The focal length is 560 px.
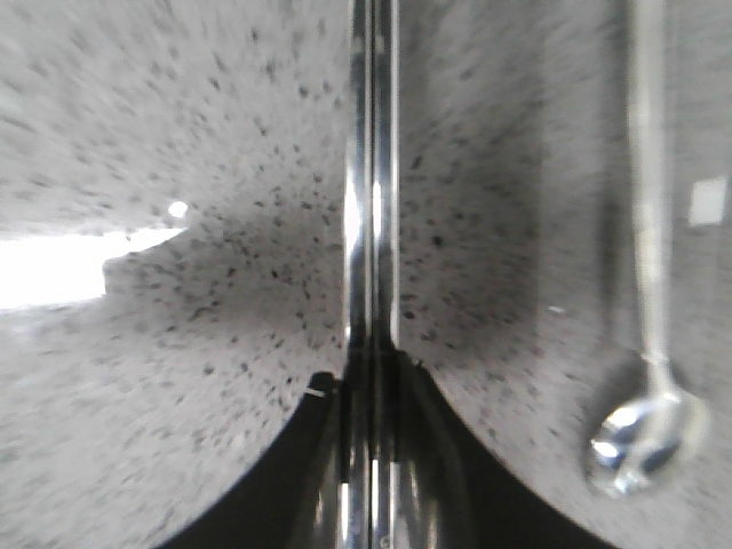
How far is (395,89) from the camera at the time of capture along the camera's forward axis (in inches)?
5.15

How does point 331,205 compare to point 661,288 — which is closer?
point 331,205

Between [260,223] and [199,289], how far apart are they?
22 millimetres

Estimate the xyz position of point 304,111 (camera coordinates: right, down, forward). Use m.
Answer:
(-0.013, -0.034, 0.129)

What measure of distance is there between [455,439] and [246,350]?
75 millimetres

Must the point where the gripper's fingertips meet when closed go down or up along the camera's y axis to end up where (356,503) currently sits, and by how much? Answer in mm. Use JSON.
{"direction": "down", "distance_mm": 21}

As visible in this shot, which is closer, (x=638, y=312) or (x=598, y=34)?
(x=598, y=34)

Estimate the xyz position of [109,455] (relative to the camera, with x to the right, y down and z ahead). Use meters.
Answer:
(-0.066, 0.051, 0.148)

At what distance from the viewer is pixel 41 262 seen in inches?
5.17

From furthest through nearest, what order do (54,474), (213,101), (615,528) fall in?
(615,528) → (54,474) → (213,101)

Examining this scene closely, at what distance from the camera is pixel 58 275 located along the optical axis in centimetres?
13.3

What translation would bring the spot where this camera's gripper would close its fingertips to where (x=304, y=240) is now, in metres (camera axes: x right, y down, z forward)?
(-0.017, -0.037, 0.022)

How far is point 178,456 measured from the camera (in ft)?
0.496

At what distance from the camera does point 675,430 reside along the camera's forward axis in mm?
173

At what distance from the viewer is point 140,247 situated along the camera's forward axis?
0.134 meters

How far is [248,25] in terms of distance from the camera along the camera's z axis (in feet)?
0.401

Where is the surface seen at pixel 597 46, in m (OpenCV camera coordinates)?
(0.056, -0.051, 0.135)

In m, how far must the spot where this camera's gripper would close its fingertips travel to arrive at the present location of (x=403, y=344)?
0.037

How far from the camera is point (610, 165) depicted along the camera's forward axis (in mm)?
145

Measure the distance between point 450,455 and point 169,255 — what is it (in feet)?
0.279

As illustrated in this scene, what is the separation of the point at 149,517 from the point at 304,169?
0.341 feet

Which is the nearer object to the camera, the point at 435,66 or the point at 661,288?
the point at 435,66

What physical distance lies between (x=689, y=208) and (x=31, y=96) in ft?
0.532

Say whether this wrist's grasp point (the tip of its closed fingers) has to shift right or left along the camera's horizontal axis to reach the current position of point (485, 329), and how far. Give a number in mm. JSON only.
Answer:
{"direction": "right", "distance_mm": 31}

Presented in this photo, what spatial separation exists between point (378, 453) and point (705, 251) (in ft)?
0.352

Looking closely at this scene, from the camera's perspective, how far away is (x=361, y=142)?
5.23 inches

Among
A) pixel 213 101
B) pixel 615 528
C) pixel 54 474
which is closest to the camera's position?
pixel 213 101
